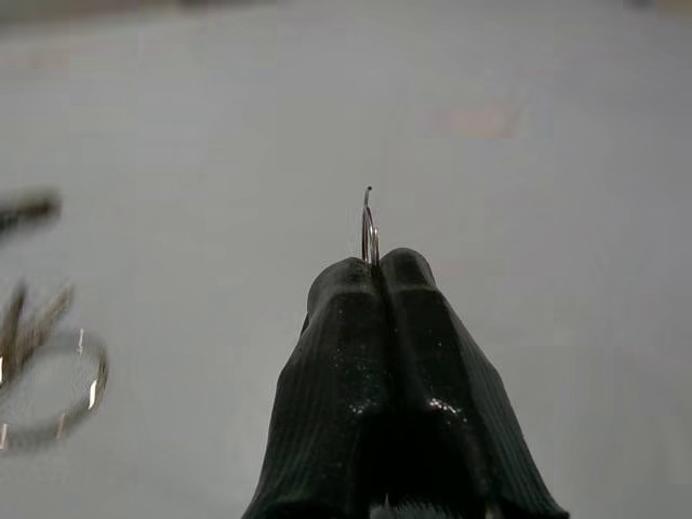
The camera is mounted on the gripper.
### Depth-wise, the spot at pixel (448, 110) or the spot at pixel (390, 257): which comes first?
the spot at pixel (390, 257)

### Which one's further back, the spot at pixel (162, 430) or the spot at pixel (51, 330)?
the spot at pixel (51, 330)

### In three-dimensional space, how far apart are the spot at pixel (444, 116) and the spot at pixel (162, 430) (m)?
0.240 metres

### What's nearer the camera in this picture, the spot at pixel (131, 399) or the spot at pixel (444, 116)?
the spot at pixel (131, 399)

